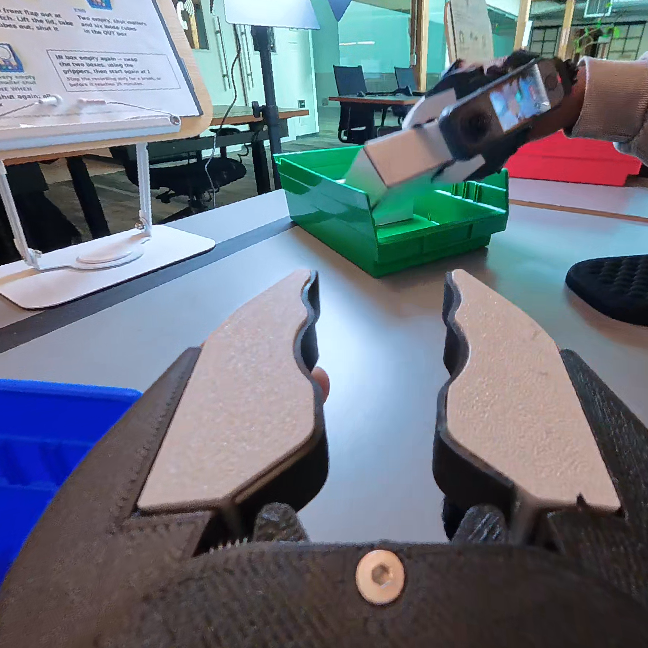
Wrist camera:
The spot at pixel (369,519) — depth? Roughly is fine.

22 cm.

The spot at pixel (171,377) — depth? Roughly is fine.

9 cm.

The spot at pixel (400,387) — depth? Roughly is fine.

30 cm.

The spot at pixel (517,259) — depth? Roughly is fine.

48 cm.

The spot at pixel (213,289) — depth? Roughly is fine.

47 cm.

The spot at pixel (263,222) — depth? Roughly is fine.

67 cm.

From this vantage point, how far off is the spot at pixel (107,257)? Roughly is fine.

54 cm.

